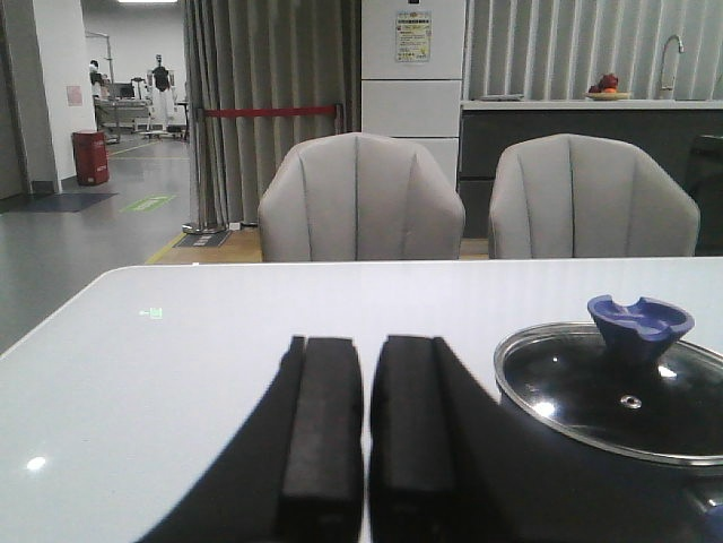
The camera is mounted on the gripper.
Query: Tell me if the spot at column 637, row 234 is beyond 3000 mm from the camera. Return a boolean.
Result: false
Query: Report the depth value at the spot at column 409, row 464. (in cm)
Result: approximately 8.2 cm
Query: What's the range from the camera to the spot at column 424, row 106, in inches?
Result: approximately 125.7 in
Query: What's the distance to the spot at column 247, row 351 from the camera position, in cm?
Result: approximately 60.1 cm
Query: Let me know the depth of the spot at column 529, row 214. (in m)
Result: approximately 1.339 m
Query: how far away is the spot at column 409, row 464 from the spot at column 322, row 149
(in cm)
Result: approximately 131.1 cm
